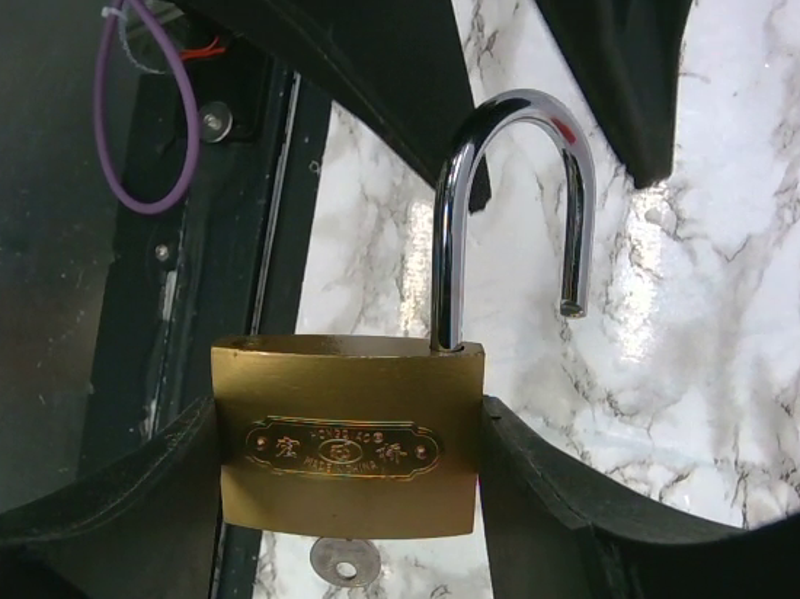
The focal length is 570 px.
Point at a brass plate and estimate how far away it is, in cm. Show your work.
Location: (284, 444)
Edges: (245, 445), (441, 452)
Size in the image = √((441 - 245)² + (452 - 445)²) = 196 px
Real size ≈ 4.8 cm
Distance from the camera = focal length · real size / size in the image = 570 · 4.8 / 196 = 14.0 cm
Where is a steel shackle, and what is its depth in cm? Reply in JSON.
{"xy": [537, 108], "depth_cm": 13.6}
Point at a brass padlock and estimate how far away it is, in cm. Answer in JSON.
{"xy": [349, 435], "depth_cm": 13.6}
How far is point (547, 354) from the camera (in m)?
0.33
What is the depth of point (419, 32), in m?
0.14
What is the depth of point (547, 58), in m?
0.34
